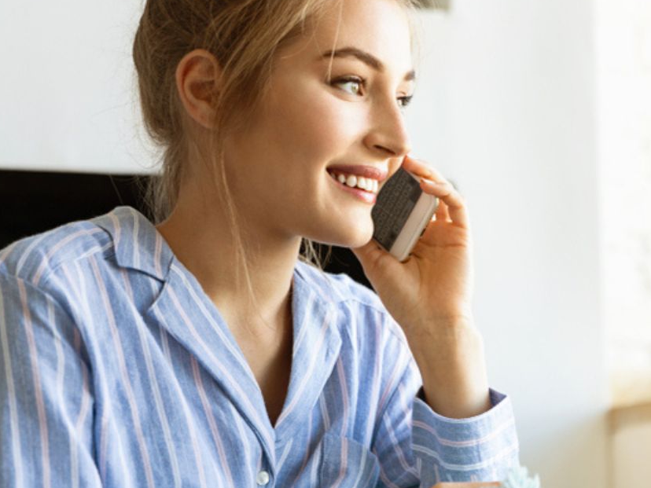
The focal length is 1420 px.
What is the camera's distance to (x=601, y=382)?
2.42 meters

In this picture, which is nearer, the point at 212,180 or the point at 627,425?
the point at 212,180

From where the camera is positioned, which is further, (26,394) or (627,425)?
(627,425)

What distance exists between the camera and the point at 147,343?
1.24m

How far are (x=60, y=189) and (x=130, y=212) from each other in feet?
3.84

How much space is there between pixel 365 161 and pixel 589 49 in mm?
1231

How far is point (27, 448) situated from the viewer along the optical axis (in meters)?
1.10

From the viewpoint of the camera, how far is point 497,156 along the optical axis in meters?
2.42

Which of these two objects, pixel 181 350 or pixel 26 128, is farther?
pixel 26 128

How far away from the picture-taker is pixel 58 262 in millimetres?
1214

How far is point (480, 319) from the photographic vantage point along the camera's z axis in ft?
7.83

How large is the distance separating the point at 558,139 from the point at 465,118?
173mm

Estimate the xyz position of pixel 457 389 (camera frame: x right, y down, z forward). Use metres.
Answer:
(0.13, 0.14, 1.34)

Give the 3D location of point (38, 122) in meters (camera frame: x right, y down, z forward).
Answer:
(-0.45, -0.19, 2.28)

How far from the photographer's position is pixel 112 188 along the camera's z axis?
246 centimetres

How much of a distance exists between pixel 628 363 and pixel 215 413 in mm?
1632

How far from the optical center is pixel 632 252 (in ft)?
9.18

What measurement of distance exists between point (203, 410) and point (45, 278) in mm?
186

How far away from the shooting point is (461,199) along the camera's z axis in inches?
58.4

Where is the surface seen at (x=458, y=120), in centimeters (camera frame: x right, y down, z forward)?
(23, -21, 241)

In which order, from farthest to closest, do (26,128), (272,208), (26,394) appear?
(26,128) → (272,208) → (26,394)

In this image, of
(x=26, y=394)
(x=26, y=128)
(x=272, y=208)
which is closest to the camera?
(x=26, y=394)

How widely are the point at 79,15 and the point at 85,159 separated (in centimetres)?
23
